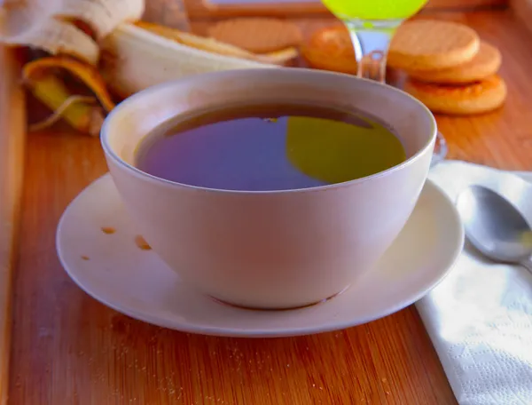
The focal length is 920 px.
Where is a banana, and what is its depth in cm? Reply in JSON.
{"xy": [157, 59], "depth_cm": 46.2}
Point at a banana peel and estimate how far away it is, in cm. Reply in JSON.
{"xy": [64, 97], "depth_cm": 46.3}
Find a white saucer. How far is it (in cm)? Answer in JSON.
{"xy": [209, 316], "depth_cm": 29.1}
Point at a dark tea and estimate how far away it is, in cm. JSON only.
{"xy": [269, 146], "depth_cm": 33.1}
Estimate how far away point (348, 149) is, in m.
0.330
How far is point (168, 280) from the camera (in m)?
0.313
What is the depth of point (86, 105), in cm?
46.7
